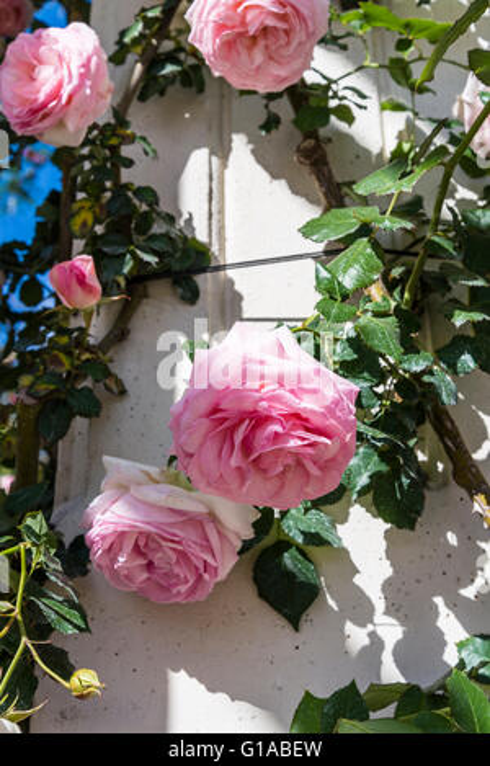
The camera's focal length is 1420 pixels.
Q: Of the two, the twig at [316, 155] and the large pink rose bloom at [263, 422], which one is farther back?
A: the twig
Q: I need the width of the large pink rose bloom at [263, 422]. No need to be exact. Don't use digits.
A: nine centimetres
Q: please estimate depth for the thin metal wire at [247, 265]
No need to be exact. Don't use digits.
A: ninety-three centimetres
